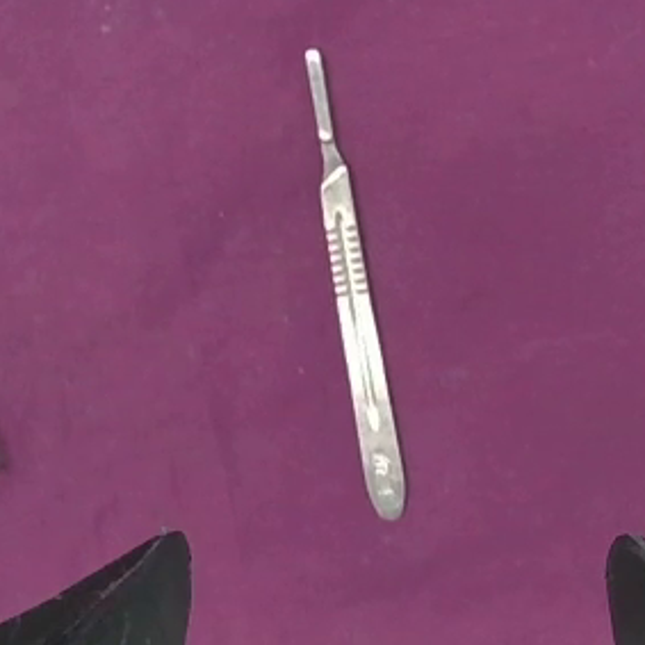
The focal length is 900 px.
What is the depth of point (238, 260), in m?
0.256
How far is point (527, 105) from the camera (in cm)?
23.5
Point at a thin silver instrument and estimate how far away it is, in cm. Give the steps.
Pixel: (384, 475)
Opposite edges: (307, 51), (392, 517)
Span in the image = √((392 - 307)² + (517 - 51)²) = 474 px
Actual span ≈ 13.6 cm
Distance from the camera = focal length · actual span / span in the image = 900 · 13.6 / 474 = 25.8 cm
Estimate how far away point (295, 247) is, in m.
0.253
